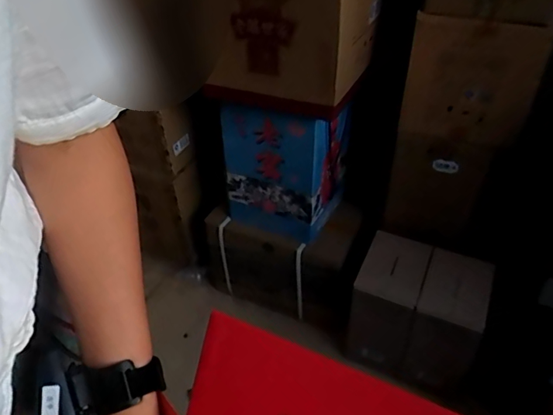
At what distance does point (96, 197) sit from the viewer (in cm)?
35.8

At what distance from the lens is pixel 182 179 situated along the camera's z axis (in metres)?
1.44

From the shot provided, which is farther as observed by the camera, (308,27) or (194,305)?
(194,305)

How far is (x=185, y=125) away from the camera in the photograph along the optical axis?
1.29 meters

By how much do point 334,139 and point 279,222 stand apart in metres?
0.29

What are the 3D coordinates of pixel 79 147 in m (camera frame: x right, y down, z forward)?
(-0.149, -0.046, 0.351)

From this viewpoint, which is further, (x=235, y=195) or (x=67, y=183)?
(x=235, y=195)

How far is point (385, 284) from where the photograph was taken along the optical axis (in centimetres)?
124.3

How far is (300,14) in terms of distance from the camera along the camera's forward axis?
0.85m

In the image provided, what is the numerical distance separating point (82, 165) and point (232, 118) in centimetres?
83.3

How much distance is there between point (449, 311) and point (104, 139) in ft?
3.35

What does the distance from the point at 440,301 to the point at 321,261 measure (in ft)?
1.18

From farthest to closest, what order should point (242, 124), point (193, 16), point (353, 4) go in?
1. point (242, 124)
2. point (193, 16)
3. point (353, 4)

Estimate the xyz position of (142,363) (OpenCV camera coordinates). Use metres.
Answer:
(-0.106, 0.123, 0.365)

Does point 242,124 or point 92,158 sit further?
point 242,124

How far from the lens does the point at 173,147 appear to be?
132.6 cm

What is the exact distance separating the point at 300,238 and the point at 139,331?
981 mm

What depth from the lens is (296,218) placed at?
1.30 m

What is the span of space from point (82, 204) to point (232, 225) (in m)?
1.05

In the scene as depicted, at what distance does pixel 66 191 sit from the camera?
352mm

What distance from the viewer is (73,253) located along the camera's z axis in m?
0.36

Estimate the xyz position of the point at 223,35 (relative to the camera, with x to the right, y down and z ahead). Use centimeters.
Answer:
(-11.6, -37.3, 100.1)

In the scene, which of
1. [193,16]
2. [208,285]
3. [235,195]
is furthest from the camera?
[208,285]
